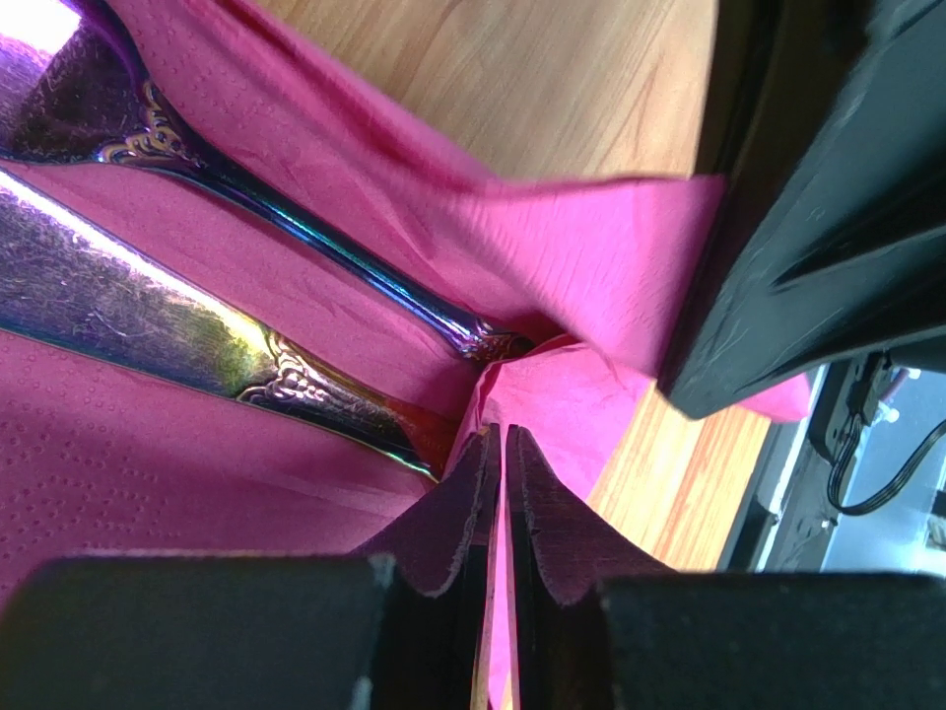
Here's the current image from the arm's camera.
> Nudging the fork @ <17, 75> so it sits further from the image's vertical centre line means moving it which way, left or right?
left
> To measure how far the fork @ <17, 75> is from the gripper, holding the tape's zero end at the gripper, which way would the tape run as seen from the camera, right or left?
left
